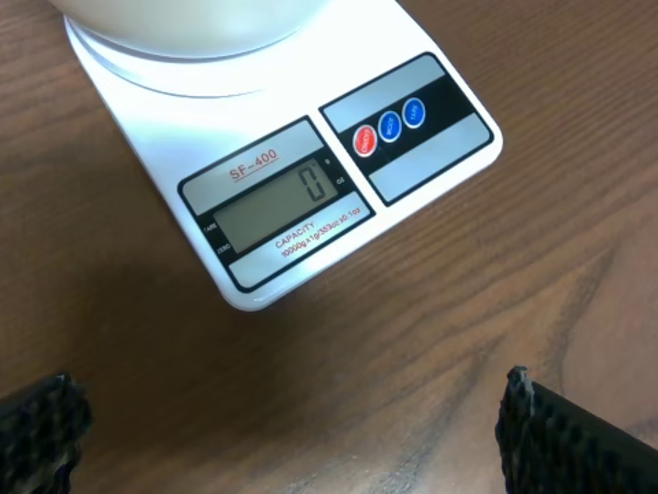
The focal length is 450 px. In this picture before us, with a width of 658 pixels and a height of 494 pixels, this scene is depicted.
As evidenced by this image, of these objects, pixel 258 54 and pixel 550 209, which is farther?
pixel 550 209

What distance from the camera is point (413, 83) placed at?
0.216m

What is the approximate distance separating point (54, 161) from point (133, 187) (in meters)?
0.041

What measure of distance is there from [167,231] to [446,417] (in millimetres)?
143

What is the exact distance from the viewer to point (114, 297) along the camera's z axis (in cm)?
18.4

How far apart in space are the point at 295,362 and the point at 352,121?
0.110m

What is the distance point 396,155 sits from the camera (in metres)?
0.205

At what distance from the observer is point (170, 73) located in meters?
0.188

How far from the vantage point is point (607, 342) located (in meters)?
0.204

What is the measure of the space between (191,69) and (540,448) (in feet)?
0.597

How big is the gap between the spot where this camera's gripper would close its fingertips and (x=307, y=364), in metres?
0.091

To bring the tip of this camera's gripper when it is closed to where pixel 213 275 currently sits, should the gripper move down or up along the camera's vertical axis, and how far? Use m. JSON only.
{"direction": "up", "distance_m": 0.023}

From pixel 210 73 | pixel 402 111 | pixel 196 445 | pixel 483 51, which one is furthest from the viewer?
pixel 483 51

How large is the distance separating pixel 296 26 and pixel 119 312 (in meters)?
0.140

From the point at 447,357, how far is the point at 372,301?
0.039m

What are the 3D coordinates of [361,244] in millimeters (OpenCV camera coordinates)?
(13, -1, 192)

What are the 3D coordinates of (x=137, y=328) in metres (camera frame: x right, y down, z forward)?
(-0.080, 0.034, 0.181)

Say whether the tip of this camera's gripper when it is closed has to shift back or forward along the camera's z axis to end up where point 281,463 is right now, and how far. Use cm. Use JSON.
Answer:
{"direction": "forward", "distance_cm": 7.6}

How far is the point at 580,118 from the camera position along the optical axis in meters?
0.245

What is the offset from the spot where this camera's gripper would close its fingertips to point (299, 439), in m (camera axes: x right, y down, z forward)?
(-0.004, 0.042, 0.079)

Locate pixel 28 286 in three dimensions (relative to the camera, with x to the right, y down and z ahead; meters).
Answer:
(-0.129, 0.017, 0.181)

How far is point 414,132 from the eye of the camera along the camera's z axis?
0.209 meters

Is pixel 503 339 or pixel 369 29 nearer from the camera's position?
pixel 503 339

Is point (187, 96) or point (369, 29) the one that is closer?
point (187, 96)

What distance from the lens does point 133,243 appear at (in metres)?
0.193

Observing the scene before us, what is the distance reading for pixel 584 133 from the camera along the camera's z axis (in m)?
0.242

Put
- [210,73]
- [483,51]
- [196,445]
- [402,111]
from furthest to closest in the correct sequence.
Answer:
[483,51], [402,111], [210,73], [196,445]
